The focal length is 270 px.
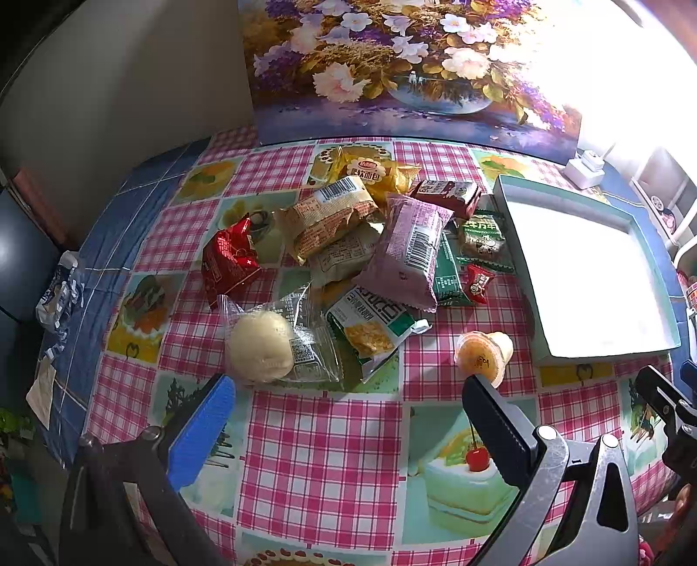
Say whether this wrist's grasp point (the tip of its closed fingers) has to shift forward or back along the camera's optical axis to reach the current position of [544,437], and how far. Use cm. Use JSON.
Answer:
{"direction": "back", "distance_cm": 7.3}

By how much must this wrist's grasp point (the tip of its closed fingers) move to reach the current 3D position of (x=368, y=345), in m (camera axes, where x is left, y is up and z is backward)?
(-0.015, 0.001, -0.058)

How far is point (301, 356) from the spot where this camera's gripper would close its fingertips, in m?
0.066

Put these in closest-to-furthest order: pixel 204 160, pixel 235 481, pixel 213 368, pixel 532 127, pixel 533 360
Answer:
pixel 235 481
pixel 533 360
pixel 213 368
pixel 532 127
pixel 204 160

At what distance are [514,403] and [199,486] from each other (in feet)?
0.909

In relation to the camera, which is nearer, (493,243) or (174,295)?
(493,243)

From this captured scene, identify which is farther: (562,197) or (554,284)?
(562,197)

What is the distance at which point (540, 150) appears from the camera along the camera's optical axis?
1.067ft

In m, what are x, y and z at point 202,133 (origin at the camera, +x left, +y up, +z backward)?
(0.337, 0.385, -0.466)

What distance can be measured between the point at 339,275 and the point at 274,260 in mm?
77

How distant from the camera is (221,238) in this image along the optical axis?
0.245 metres

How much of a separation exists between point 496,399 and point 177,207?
45.9cm

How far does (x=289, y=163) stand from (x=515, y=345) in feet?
1.232

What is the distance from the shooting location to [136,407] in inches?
7.92

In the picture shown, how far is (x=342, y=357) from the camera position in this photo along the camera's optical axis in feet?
0.703

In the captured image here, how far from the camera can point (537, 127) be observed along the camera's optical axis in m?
0.297

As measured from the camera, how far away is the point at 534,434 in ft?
0.197

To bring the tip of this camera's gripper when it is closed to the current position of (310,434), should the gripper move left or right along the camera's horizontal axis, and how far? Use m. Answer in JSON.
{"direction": "left", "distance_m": 0.028}

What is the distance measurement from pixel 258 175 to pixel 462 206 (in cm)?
28.8

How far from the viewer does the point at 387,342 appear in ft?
0.619

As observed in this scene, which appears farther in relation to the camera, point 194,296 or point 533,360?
point 194,296

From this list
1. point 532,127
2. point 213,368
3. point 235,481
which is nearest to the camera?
point 235,481

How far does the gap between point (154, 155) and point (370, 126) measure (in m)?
0.576

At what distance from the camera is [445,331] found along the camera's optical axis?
21.6 cm

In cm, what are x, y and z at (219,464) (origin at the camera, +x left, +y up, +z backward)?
(10.7, -13.9, -17.4)

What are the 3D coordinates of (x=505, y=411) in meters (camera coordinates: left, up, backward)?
(-0.053, -0.038, -0.072)

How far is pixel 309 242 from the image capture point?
0.230 metres
